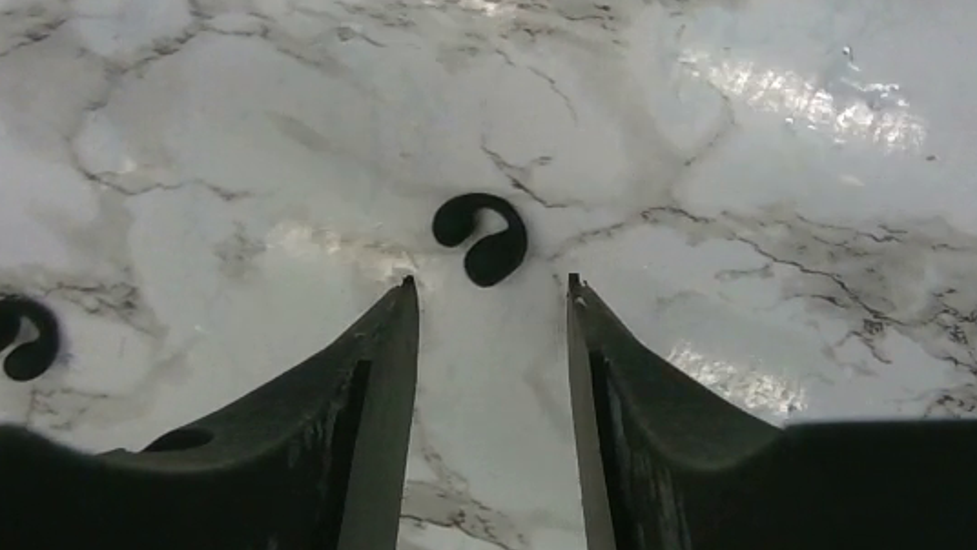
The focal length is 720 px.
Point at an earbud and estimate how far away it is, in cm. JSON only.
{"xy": [498, 254], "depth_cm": 20.5}
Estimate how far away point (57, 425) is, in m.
0.23
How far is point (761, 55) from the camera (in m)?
0.19
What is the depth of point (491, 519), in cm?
22.1
